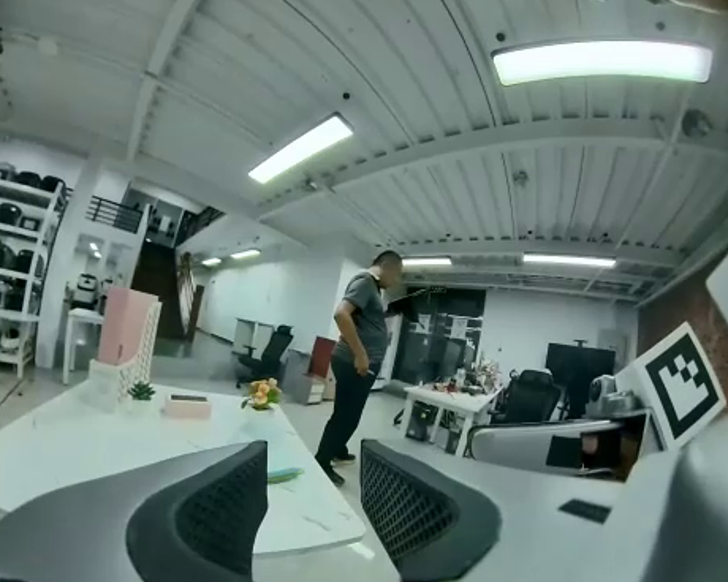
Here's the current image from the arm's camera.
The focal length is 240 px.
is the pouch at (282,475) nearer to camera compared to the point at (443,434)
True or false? true
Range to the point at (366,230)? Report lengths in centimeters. 402.7cm
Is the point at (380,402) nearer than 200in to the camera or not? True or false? true
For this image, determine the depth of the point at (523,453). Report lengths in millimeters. 135mm
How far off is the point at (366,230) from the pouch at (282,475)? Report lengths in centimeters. 392.2cm
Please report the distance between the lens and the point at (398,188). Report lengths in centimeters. 288.2cm
